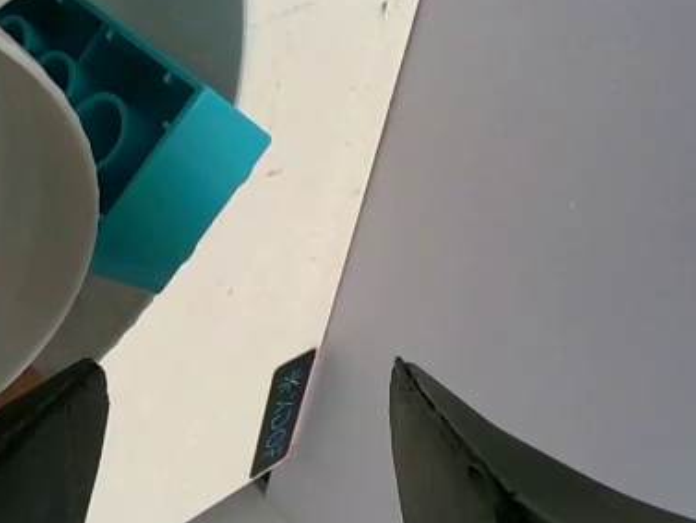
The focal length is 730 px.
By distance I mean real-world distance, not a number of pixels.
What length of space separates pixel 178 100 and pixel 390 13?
8.36 inches

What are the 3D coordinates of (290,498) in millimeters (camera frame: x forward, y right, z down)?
(535, -43, 176)

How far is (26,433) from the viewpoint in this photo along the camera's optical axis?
102mm

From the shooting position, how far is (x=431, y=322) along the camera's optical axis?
0.382 m

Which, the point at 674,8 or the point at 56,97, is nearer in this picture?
the point at 56,97

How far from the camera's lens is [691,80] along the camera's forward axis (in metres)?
0.256

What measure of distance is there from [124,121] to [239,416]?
1.130ft

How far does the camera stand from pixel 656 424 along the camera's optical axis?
0.311m

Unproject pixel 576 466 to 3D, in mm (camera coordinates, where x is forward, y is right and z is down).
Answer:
(85, 26, 23)

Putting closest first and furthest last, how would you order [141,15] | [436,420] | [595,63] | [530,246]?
[436,420] → [141,15] → [595,63] → [530,246]

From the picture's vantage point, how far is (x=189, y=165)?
113 mm

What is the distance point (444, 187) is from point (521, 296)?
0.061m

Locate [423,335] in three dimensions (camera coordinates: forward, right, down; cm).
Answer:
(38.9, 3.9, 3.9)

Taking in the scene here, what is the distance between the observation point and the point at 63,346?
139mm

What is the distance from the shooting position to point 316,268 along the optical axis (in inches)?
15.40

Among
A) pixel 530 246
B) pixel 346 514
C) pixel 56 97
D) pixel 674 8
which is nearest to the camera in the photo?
pixel 56 97

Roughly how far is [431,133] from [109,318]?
224 mm

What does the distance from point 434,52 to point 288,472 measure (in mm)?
338

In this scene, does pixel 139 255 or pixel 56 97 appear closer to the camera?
pixel 56 97

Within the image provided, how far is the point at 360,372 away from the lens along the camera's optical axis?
0.436 meters

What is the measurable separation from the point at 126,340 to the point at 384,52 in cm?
16.9

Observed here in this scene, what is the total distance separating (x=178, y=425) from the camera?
0.388m

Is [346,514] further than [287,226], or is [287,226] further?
[346,514]
